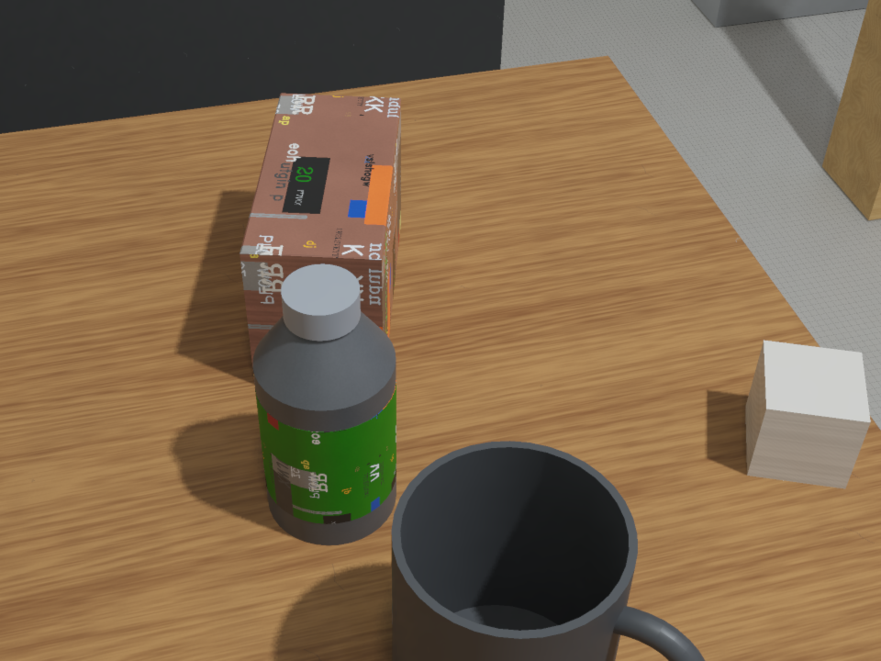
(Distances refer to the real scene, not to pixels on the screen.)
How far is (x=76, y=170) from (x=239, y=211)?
107 millimetres

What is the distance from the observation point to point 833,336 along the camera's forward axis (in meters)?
1.657

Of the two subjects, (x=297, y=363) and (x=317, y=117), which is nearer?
(x=297, y=363)

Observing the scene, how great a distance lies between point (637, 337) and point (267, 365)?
22.7cm

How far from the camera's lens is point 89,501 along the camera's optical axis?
0.548 meters

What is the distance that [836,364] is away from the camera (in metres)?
0.559

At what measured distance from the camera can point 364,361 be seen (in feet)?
1.575

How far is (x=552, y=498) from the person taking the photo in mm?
455

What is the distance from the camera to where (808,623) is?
509mm

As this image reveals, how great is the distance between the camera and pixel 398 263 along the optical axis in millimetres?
673

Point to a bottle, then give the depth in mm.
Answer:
(327, 410), 476 mm

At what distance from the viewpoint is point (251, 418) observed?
1.925ft

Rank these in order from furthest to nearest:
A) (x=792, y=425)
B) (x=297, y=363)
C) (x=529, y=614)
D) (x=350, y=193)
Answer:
1. (x=350, y=193)
2. (x=792, y=425)
3. (x=529, y=614)
4. (x=297, y=363)

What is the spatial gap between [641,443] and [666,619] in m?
0.097

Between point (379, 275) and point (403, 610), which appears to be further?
point (379, 275)

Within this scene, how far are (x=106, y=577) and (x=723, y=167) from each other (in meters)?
1.578

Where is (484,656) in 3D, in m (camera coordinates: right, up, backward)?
(0.014, -0.104, -0.393)

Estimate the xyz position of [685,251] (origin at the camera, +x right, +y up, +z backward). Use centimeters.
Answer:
(13.6, 4.4, -68.7)
